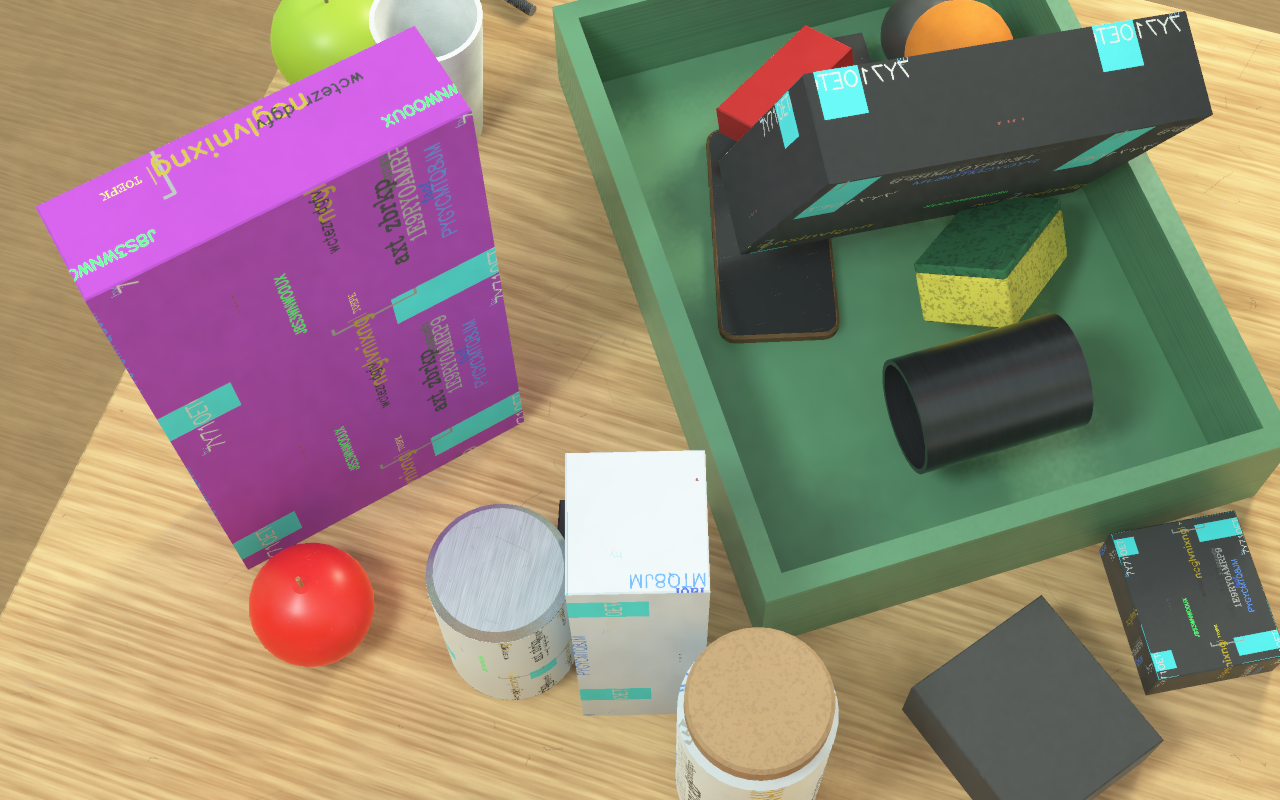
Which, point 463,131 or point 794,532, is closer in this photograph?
point 463,131

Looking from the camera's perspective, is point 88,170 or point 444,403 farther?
point 88,170

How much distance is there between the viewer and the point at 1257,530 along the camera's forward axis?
102.0 cm

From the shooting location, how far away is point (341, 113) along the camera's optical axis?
2.520 feet

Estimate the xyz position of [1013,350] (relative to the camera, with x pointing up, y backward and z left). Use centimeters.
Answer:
(2.7, -96.3, -20.0)

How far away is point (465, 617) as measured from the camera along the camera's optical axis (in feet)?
2.915

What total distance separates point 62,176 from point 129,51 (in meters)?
0.194

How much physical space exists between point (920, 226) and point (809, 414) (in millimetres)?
147

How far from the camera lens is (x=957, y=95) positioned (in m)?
0.906

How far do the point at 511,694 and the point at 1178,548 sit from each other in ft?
1.227

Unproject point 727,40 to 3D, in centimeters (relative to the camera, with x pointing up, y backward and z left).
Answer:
(23.2, -115.6, -5.6)

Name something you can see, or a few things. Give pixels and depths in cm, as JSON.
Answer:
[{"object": "jar", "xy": [755, 719], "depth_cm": 82.0}]

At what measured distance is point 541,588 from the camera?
894 millimetres

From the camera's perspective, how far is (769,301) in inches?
42.34

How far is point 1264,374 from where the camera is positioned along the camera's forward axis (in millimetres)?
1063

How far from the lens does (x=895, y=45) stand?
111.8 centimetres

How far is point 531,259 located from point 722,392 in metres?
0.148
